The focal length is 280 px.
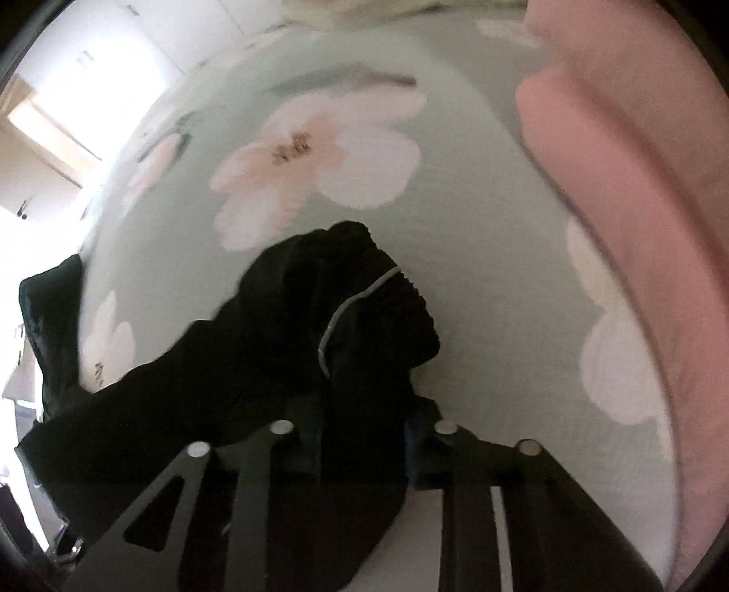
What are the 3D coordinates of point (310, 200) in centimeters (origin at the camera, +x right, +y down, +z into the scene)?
(-3.7, -7.4, 19.2)

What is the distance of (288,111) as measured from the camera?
0.244 meters

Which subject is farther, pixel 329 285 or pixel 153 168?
pixel 153 168

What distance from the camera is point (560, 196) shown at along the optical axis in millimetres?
143

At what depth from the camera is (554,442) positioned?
114 mm

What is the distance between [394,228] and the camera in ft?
0.554

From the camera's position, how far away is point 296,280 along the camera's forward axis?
12.2 cm

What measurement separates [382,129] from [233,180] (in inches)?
5.74

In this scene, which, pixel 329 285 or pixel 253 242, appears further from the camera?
pixel 253 242

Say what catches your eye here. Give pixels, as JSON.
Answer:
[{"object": "folded pink blanket", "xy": [638, 191]}]

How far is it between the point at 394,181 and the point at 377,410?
146 mm

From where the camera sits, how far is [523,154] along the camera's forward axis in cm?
15.6

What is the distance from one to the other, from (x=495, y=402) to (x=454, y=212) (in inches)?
4.47

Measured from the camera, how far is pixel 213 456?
6.6 centimetres

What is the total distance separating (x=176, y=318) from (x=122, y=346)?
11.3 cm

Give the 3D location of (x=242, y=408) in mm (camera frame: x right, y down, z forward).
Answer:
(-68, 60, 140)

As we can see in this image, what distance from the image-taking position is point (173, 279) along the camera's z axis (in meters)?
0.218

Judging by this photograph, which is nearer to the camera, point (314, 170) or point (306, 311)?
point (306, 311)
